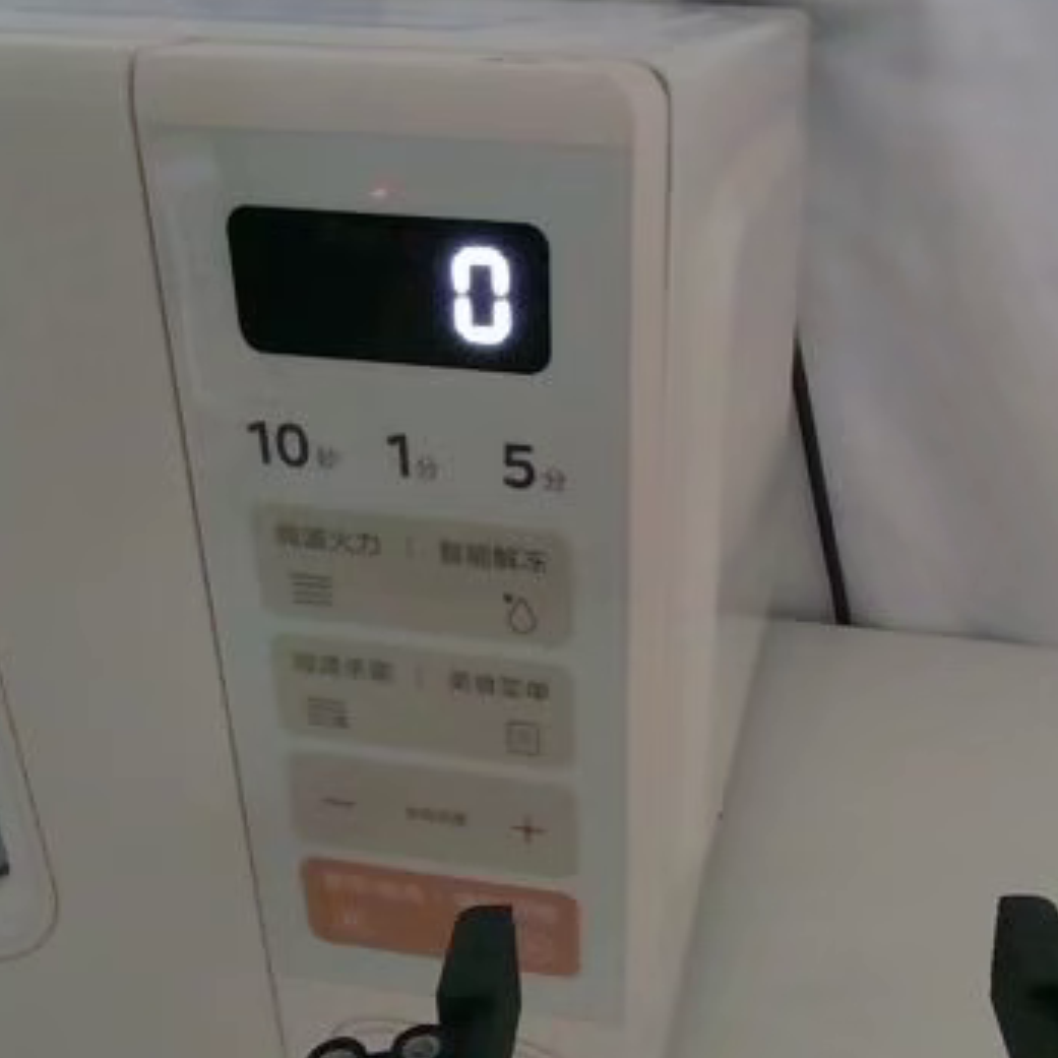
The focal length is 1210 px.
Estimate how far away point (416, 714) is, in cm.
22.3
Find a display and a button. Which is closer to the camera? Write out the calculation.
Display: pixel (343, 288), depth ≈ 19.0 cm
Button: pixel (370, 907), depth ≈ 24.6 cm
Compare the depths: 19.0 < 24.6
Closer: display
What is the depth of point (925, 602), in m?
0.52
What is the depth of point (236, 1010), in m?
0.27
